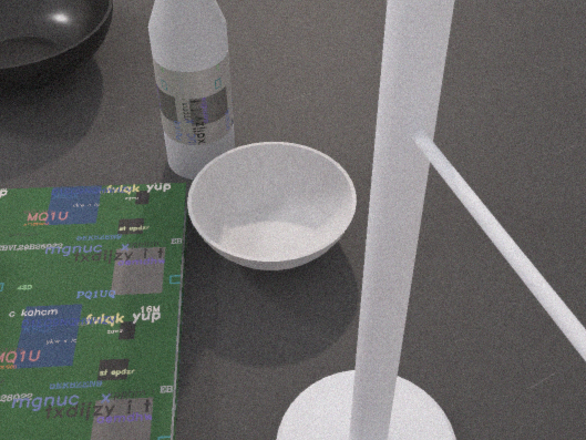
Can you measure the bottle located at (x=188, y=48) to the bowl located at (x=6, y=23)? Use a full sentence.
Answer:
A string stretched from the bottle located at (x=188, y=48) to the bowl located at (x=6, y=23) would measure 33.9 cm.
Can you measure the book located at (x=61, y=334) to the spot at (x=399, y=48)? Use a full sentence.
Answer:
A string stretched from the book located at (x=61, y=334) to the spot at (x=399, y=48) would measure 37.3 cm.
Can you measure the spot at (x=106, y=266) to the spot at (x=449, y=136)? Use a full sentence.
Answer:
A string stretched from the spot at (x=106, y=266) to the spot at (x=449, y=136) would measure 33.3 cm.
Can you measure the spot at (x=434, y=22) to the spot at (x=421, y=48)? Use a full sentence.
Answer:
A string stretched from the spot at (x=434, y=22) to the spot at (x=421, y=48) would measure 1.1 cm.
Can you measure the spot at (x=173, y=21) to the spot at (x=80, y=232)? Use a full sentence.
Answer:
A string stretched from the spot at (x=173, y=21) to the spot at (x=80, y=232) would measure 17.7 cm.
